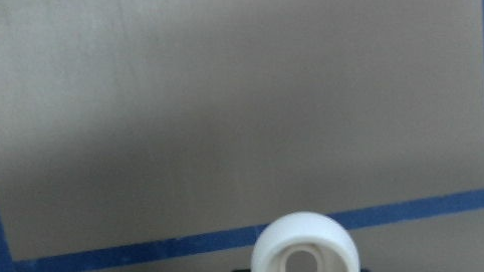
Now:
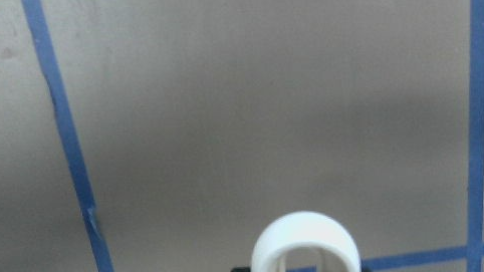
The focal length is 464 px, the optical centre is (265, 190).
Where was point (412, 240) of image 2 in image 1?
[414, 180]
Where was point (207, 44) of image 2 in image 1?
out of view
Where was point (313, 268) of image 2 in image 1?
hidden
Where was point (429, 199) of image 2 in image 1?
[435, 119]
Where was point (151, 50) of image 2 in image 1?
out of view
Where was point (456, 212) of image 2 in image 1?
[473, 139]
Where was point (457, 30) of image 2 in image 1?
out of view
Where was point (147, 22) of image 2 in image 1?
out of view
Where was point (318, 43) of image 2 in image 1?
out of view
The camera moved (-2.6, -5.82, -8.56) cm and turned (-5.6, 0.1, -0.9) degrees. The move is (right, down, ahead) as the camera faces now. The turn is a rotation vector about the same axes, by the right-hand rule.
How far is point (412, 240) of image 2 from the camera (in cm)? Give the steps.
Match in image 1: (414, 180)
Lens distortion: small
Corrected for the turn = (414, 180) rotated by (5.6, -0.1, 0.9) degrees = (415, 137)
Shift in y = 137 - 240 = -103 px
Pixels from centre = 137 - 190 = -53 px
Depth = (focal length · move down - pixels from centre · move ahead) / shift = (464 · (-5.82) - (-53) · (-8.56)) / (-103) = (-2700.48 - 453.68) / (-103) = -3154.16 / (-103) = 30.6 cm
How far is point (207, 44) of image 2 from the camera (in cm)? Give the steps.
Match in image 1: out of view, so can't triangulate
Depth by eye ≈ 26.3 cm
